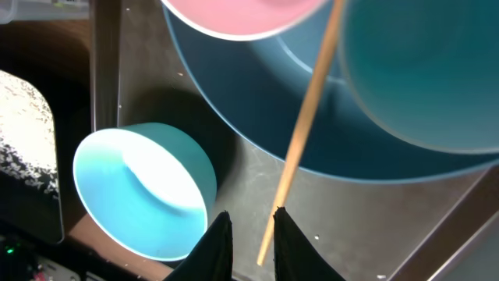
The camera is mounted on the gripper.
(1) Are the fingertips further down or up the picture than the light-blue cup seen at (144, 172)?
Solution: down
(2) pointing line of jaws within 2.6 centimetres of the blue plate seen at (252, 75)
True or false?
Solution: false
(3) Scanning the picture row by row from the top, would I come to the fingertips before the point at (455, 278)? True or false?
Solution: true
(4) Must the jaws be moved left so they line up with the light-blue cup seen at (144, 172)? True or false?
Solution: true
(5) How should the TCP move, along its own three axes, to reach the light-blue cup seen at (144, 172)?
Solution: 10.0 centimetres left, 6.0 centimetres down and 13.6 centimetres forward
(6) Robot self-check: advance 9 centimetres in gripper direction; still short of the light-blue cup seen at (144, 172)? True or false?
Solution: true
